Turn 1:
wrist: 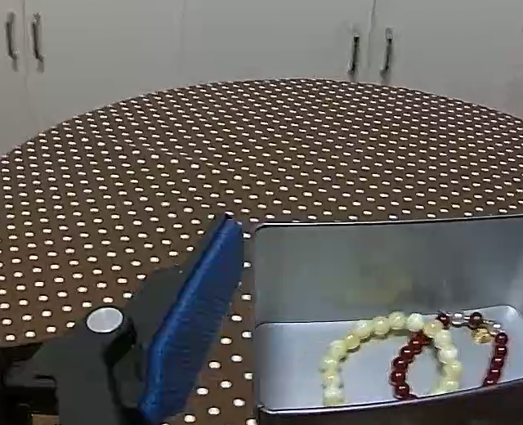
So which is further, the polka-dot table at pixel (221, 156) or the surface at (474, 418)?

The polka-dot table at pixel (221, 156) sits farther back.

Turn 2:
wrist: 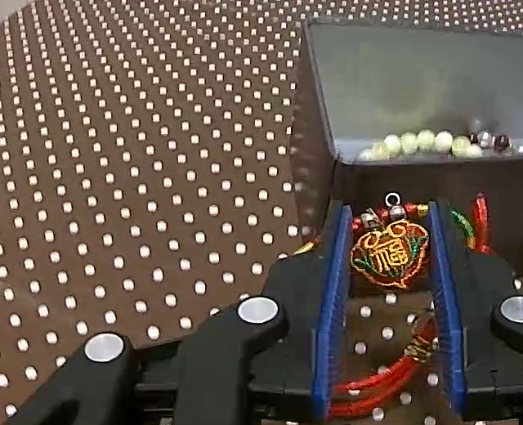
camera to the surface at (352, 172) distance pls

That's 139 millimeters.

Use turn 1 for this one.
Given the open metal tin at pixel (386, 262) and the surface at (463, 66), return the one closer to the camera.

Going with the open metal tin at pixel (386, 262).

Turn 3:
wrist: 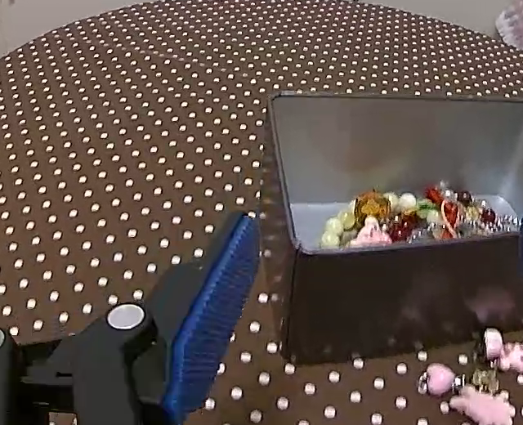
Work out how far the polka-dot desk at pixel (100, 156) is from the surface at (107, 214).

Looks like 46 millimeters.

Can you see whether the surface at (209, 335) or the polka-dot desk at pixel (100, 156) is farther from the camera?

I'd go with the polka-dot desk at pixel (100, 156).

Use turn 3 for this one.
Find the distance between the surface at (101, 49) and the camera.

Roughly 369 millimeters.

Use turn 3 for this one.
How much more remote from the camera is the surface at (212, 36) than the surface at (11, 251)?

Around 185 millimeters, I think.

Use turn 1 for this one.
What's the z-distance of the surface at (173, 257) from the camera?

Roughly 291 millimeters from the viewpoint.

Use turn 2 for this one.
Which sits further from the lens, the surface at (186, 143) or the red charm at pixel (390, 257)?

The surface at (186, 143) is the farther one.

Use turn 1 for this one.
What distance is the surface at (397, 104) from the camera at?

The depth is 465 millimeters.

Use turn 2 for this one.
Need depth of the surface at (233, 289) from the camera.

I'd say 184 millimeters.

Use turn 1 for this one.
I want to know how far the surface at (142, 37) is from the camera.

It's 956 millimeters away.

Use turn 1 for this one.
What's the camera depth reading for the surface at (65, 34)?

Its depth is about 952 millimeters.

